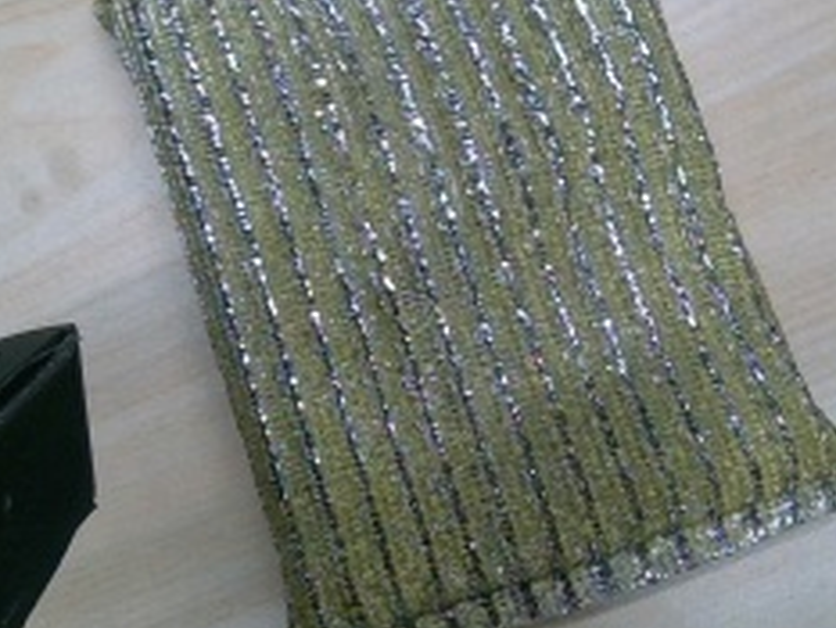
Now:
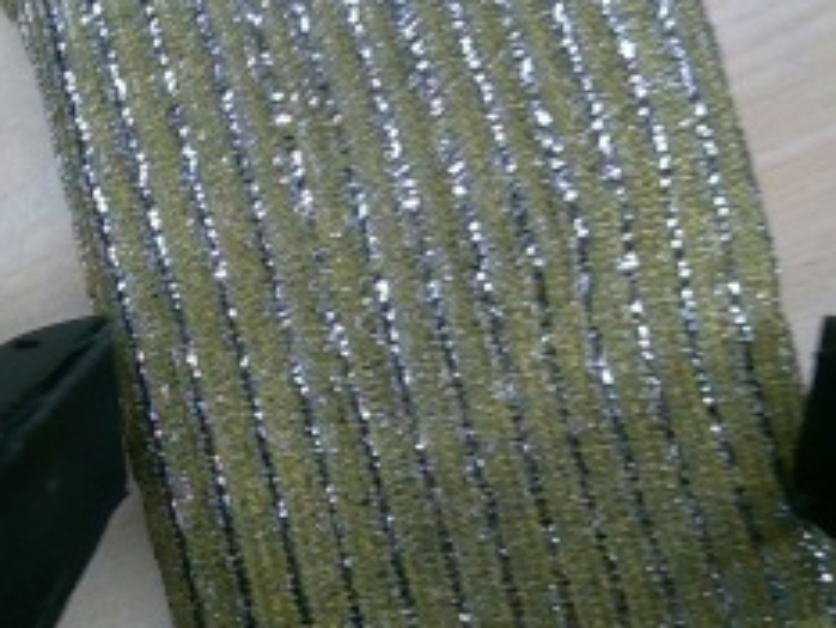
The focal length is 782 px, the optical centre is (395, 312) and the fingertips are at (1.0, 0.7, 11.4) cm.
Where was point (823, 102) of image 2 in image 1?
[759, 49]
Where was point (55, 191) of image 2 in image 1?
[144, 159]
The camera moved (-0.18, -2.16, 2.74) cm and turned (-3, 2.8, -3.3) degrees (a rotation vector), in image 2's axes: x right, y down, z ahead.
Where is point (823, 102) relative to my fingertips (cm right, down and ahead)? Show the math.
In image 1: (759, 49)
Lens distortion: small
Corrected for the turn = (759, 49) rotated by (3, -2.8, 3.3) degrees = (735, 29)
Disparity in x = 735 - 823 = -88 px
Pixels from centre = 735 - 395 = 340 px
Depth = (focal length * move right - pixels from centre * move ahead) / disparity = (782 * (-0.18) - 340 * 2.74) / (-88) = (-140.76 - 931.6) / (-88) = -1072.36 / (-88) = 12.2 cm
Right of the camera = (x - centre x) * depth / focal length = (823 - 395) * 12.2 / 782 = 6.7 cm
Down from the camera = (y - centre y) * depth / focal length = (102 - 312) * 12.2 / 782 = -3.3 cm
From the fingertips = (right, down, depth) - fingertips = (6.7, -3.3, 12.2) - (1.0, 0.7, 11.4) = (5.7, -4.0, 0.8) cm
Between the fingers? no
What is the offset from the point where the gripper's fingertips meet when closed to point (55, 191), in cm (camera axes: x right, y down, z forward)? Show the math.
In image 1: (144, 159)
Lens distortion: small
Corrected for the turn = (144, 159) rotated by (3, -2.8, 3.3) degrees = (109, 97)
Disparity in y = 97 - 191 = -94 px
Pixels from centre = 97 - 312 = -215 px
Depth = (focal length * move down - pixels from centre * move ahead) / disparity = (782 * (-2.16) - (-215) * 2.74) / (-94) = (-1689.12 - (-589.1)) / (-94) = -1100.02 / (-94) = 11.7 cm
Right of the camera = (x - centre x) * depth / focal length = (55 - 395) * 11.7 / 782 = -5.1 cm
Down from the camera = (y - centre y) * depth / focal length = (191 - 312) * 11.7 / 782 = -1.8 cm
From the fingertips = (right, down, depth) - fingertips = (-5.1, -1.8, 11.7) - (1.0, 0.7, 11.4) = (-6.1, -2.5, 0.3) cm
Between the fingers? no
